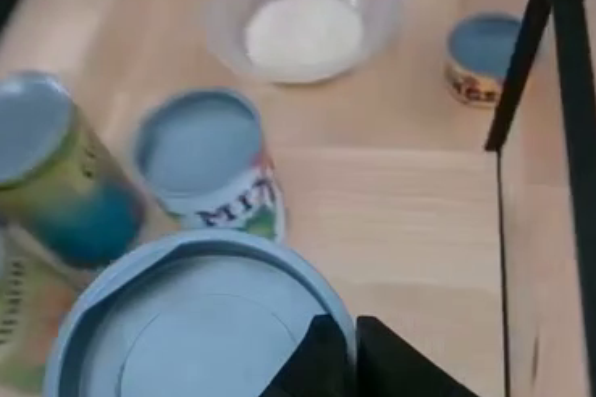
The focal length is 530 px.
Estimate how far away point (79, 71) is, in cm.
46.8
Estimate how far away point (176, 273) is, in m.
0.117
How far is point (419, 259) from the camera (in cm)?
29.7
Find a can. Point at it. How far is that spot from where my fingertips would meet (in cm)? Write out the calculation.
Where the fingertips would meet: pixel (343, 336), depth ≈ 11.0 cm
Can: pixel (199, 149), depth ≈ 25.6 cm
Forward = object depth - fingertip depth = 25.6 - 11.0 = 14.6 cm
Right of the fingertips ≈ -5.7 cm
Down from the fingertips ≈ -6.6 cm
Total distance = sqrt(forward^2 + right^2 + down^2) = sqrt(14.6^2 + (-5.7)^2 + (-6.6)^2) = 17.0 cm
